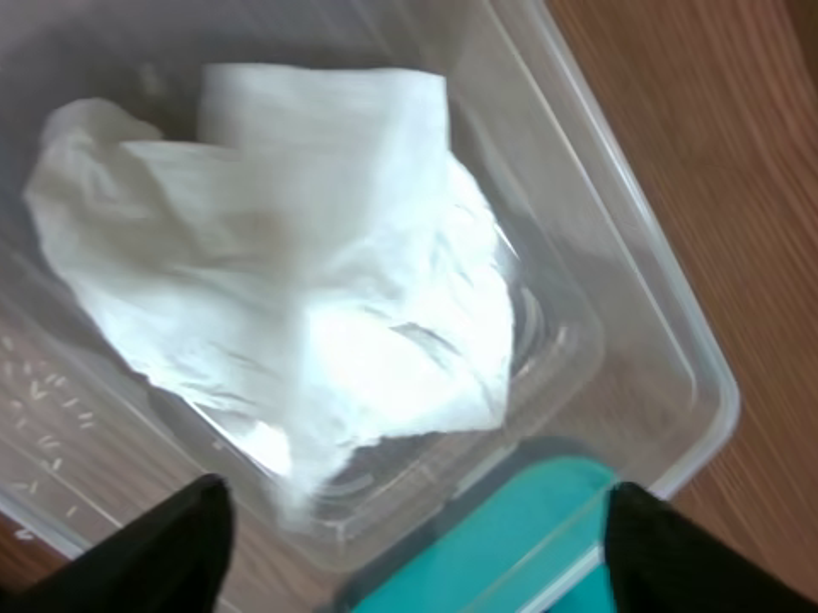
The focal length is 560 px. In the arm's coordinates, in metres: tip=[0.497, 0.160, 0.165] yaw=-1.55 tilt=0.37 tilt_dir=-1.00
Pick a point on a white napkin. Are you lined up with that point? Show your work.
White napkin: pixel (270, 256)
Going straight down, the gripper lands at: (315, 309)
Gap right in the picture ≈ -0.017 m
Gap up in the picture ≈ 0.022 m
Picture right, in the arm's axes = (cos(yaw), sin(yaw)) = (cos(-1.55), sin(-1.55)) = (0.021, -1.000)
Picture up, in the arm's axes = (-sin(yaw), cos(yaw)) = (1.000, 0.021)
Move = gap right × picture right + gap up × picture up = -0.017 × (0.021, -1.000) + 0.022 × (1.000, 0.021) = (0.022, 0.017) m
Goal = tip + move = (0.497, 0.160) + (0.022, 0.017) = (0.519, 0.177) m
Length of the move = √(0.022² + 0.017²) = 0.028 m
Lined up (within 0.02 m)? 0.028 ≥ 0.02, so no
